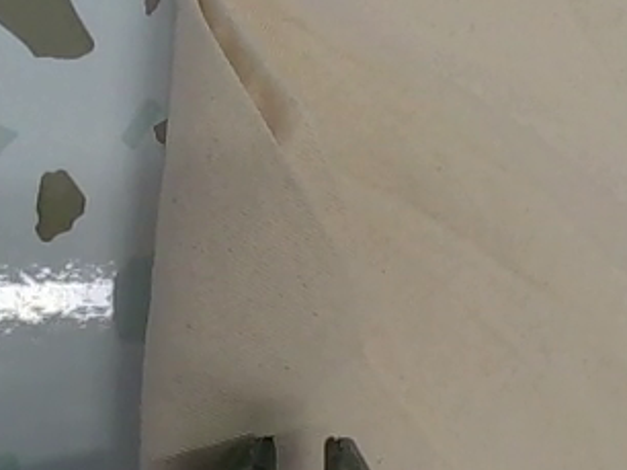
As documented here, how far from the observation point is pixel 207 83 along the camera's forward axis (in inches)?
6.13

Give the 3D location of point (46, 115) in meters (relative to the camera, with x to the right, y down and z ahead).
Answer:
(-0.047, -0.020, 0.144)

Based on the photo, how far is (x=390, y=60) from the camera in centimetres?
17.7

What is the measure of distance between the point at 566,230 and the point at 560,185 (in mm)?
11

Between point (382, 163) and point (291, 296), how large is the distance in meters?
0.036

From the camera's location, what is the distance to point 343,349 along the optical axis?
0.165m

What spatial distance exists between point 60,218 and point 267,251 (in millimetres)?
39

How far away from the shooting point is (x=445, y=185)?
18.1 cm

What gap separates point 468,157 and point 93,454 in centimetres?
10.4

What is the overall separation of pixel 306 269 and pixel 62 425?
0.180 ft

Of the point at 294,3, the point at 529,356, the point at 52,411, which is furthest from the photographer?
the point at 529,356

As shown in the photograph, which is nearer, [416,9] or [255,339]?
[255,339]

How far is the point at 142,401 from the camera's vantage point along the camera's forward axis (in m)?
0.148

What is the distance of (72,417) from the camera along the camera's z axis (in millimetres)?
142

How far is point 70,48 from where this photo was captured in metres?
0.147

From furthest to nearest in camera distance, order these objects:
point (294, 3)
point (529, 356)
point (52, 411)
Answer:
point (529, 356) → point (294, 3) → point (52, 411)

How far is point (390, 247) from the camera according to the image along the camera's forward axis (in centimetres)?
17.3

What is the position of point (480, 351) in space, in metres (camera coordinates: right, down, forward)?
(0.039, 0.027, 0.184)

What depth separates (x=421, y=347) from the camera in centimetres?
17.6

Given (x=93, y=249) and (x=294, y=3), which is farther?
(x=294, y=3)

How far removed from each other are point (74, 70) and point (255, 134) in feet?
0.113

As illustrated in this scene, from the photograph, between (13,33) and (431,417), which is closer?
(13,33)

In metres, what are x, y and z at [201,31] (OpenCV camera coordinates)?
(-0.021, -0.038, 0.156)
